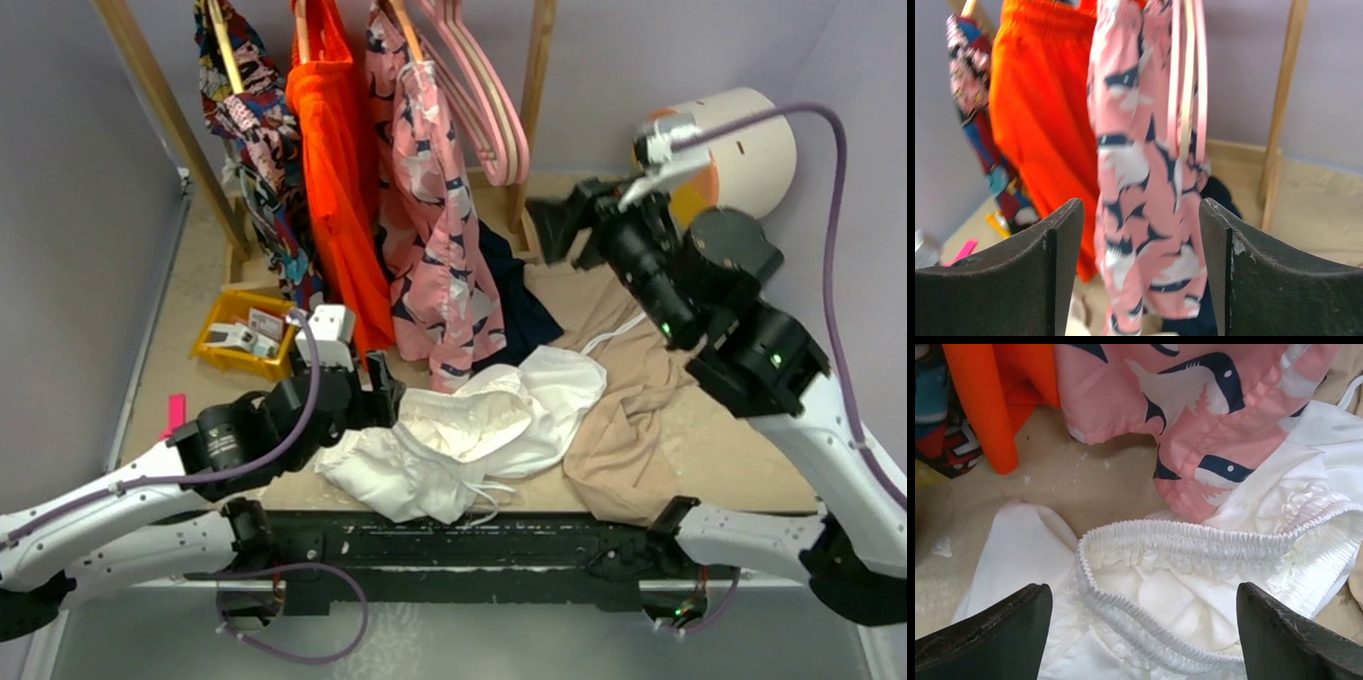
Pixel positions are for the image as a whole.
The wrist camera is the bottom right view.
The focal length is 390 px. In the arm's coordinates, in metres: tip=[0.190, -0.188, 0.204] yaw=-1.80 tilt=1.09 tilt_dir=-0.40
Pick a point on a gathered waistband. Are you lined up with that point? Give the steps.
Gathered waistband: pixel (1209, 545)
Where the gripper would land if it went straight down: (1099, 601)
Offset right in the image ≈ 0.068 m
Offset up in the image ≈ 0.037 m
Image right, in the arm's axes = (cos(yaw), sin(yaw)) = (cos(-1.80), sin(-1.80)) = (-0.227, -0.974)
Image up, in the arm's axes = (-sin(yaw), cos(yaw)) = (0.974, -0.227)
Move = offset right × image right + offset up × image up = 0.068 × (-0.227, -0.974) + 0.037 × (0.974, -0.227) = (0.021, -0.075) m
New position = tip + move = (0.190, -0.188) + (0.021, -0.075) = (0.211, -0.263) m
Length of the move = √(0.021² + (-0.075)²) = 0.078 m
Lined up (within 0.02 m)? 0.078 ≥ 0.02, so no
